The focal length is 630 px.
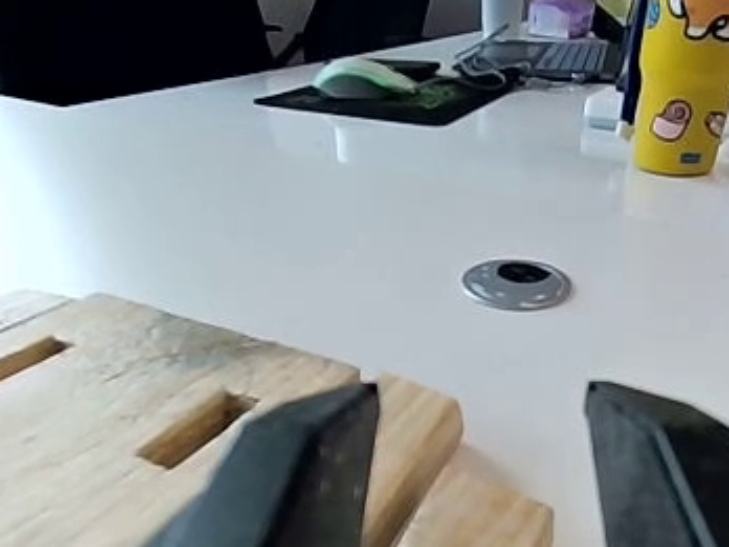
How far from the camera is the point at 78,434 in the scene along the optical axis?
0.189 meters

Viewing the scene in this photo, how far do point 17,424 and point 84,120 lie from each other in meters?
0.619

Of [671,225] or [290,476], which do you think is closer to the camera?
[290,476]

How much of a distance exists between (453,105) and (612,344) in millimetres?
549

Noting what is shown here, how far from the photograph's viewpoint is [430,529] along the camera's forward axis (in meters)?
0.155

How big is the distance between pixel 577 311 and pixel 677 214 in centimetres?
16.9

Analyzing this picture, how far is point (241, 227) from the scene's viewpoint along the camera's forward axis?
1.400ft

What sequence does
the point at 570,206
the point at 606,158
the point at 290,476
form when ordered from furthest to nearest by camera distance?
the point at 606,158, the point at 570,206, the point at 290,476

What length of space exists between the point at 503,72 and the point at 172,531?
3.016 ft

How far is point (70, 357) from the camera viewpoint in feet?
0.756

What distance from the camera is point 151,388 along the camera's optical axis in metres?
0.210

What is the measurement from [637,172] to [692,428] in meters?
0.493

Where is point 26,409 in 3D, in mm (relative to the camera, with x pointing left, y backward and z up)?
(98, -201, -41)

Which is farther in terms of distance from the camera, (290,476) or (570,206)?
(570,206)

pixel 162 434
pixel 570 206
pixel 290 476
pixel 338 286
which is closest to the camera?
pixel 290 476

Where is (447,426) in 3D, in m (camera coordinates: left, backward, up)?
(-0.026, -0.198, -0.049)

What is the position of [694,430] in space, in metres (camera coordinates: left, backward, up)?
(-0.038, -0.068, -0.018)

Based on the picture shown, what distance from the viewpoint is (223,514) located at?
0.065 meters

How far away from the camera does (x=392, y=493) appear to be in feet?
0.561

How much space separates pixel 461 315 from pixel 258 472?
24.1 centimetres

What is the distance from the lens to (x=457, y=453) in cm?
20.9

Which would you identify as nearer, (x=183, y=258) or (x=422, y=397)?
(x=422, y=397)

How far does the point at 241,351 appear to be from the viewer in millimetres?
232
